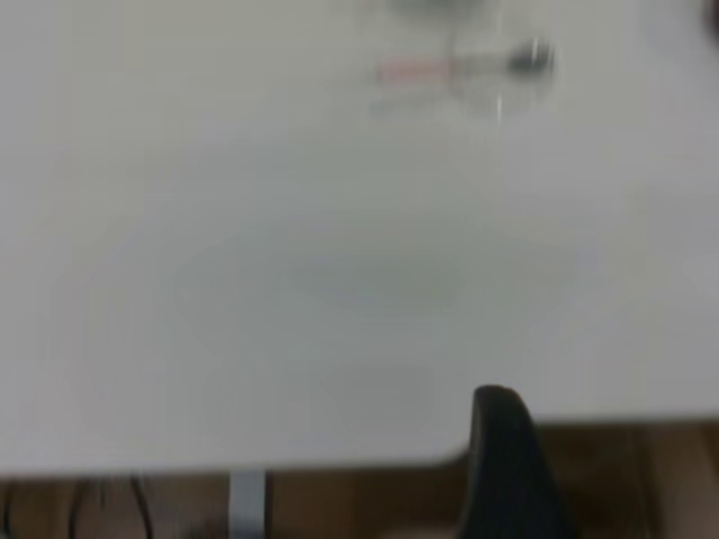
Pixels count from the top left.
Q: Give me the depth of pixel column 472, row 230.
A: 0.506m.
Q: Am I right that pixel column 353, row 33 is closer to the camera than pixel column 602, row 259, or not? Return a boolean.
A: False
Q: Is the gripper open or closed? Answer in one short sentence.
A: It can't be told from this photo, because only one dark finger is clearly visible.
Q: How do pixel column 183, row 463 and the pink spoon @ column 449, row 70 compare, which is closer to the camera?
A: Pixel column 183, row 463.
Q: So how far is the pink spoon @ column 449, row 70 from pixel column 602, row 259?
A: 0.194m.
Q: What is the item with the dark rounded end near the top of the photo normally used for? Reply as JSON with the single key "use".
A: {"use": "scooping, stirring or eating food"}
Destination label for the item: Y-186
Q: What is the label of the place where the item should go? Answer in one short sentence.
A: The item should go to Y-186.
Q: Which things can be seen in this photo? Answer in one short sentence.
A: A white tabletop, a spoon with a pinkish-red handle, a dark gripper finger, and some dark cables below the table edge are in view.
